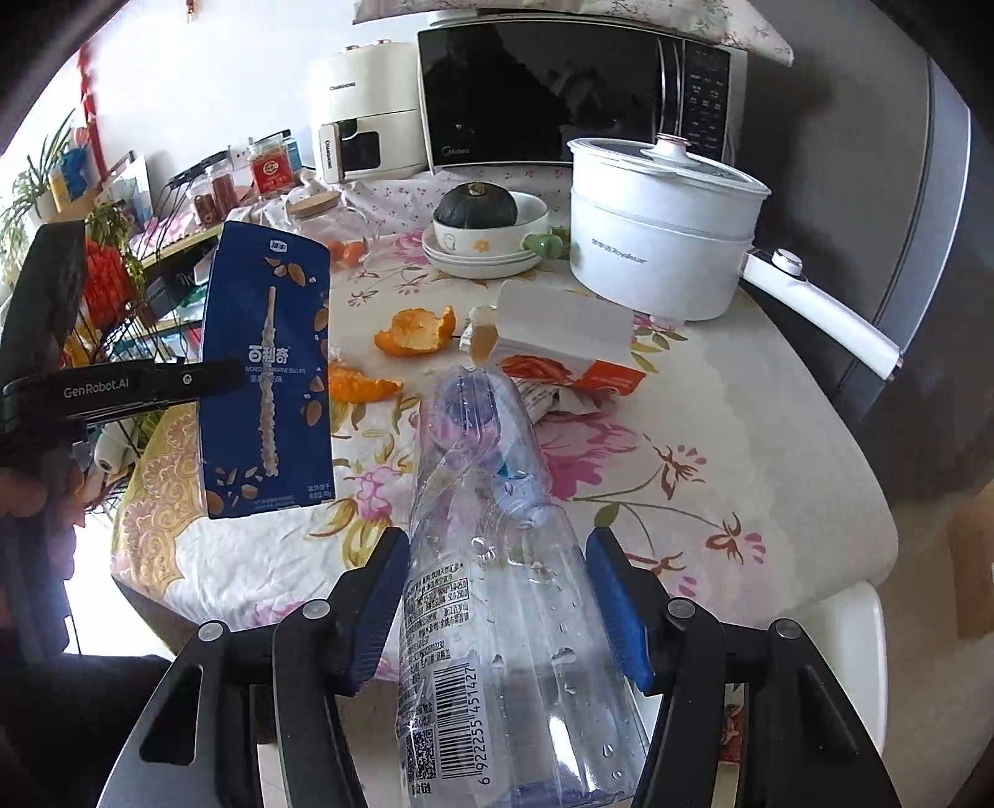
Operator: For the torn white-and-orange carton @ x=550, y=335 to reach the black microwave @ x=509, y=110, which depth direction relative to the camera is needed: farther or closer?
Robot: farther
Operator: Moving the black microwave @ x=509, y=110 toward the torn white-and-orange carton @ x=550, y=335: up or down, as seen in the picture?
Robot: down
